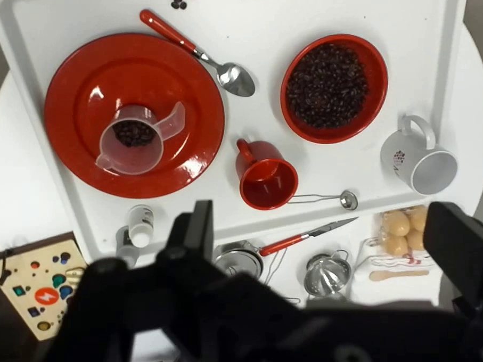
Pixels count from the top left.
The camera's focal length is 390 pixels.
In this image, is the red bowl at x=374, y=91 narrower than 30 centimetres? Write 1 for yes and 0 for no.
1
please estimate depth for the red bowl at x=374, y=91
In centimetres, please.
About 60 centimetres.
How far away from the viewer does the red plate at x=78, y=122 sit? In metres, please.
I'd estimate 0.58 metres.
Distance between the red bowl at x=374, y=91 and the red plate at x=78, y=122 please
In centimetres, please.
45 centimetres or so.
